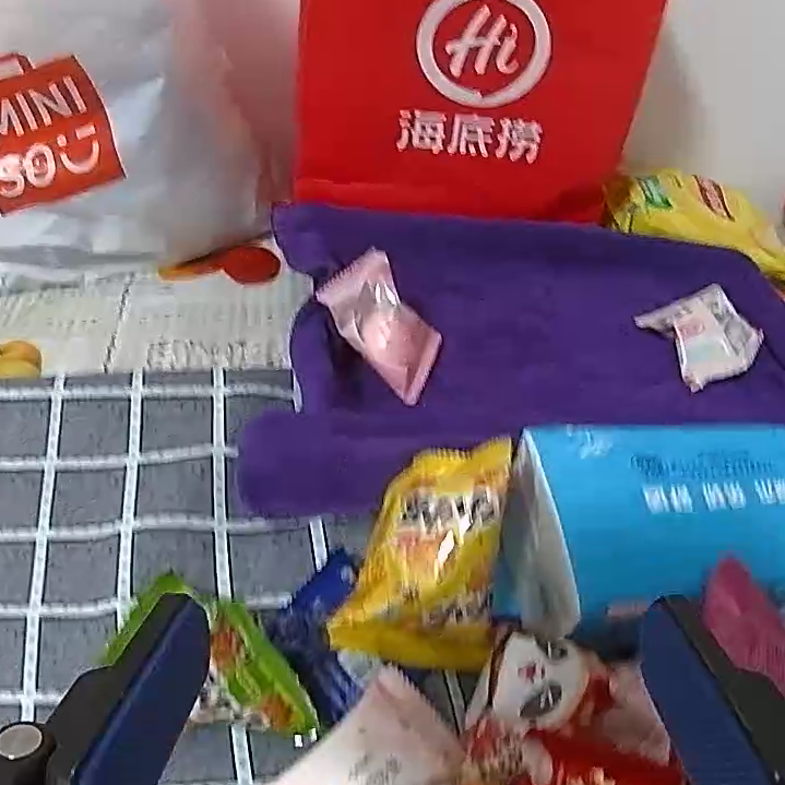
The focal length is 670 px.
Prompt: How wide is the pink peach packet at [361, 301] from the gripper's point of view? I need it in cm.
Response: Best guess: 3.6 cm.

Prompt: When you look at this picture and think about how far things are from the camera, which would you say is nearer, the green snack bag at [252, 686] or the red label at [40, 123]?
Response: The green snack bag, I think.

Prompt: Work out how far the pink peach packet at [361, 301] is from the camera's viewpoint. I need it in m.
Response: Approximately 0.344 m.

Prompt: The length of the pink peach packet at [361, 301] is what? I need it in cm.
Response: around 7.7 cm

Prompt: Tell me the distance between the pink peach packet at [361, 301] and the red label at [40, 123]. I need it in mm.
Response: Best guess: 221 mm.

